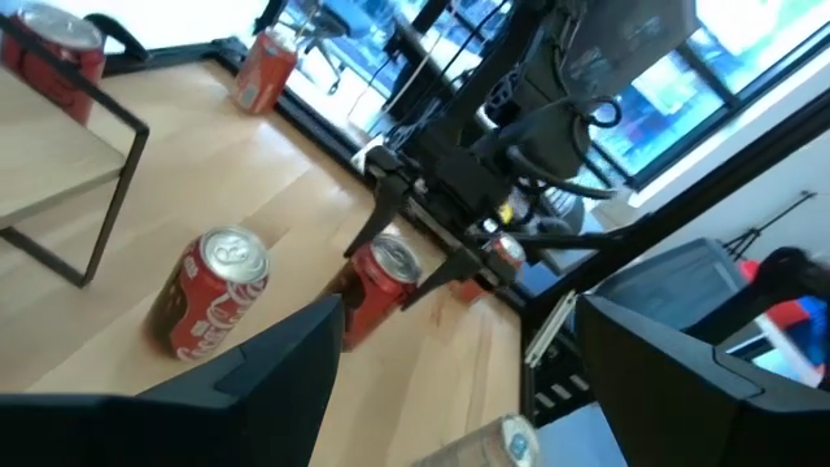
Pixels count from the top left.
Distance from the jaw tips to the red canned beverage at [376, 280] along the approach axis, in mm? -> 219 mm
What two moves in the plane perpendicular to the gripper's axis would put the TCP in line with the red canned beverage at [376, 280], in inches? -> 1.8 in left / 3.8 in down
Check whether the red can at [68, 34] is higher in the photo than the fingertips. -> yes
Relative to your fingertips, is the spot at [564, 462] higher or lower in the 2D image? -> lower
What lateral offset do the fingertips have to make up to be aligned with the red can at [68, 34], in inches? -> 12.0 in left
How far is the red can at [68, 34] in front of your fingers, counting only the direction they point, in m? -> 0.288 m
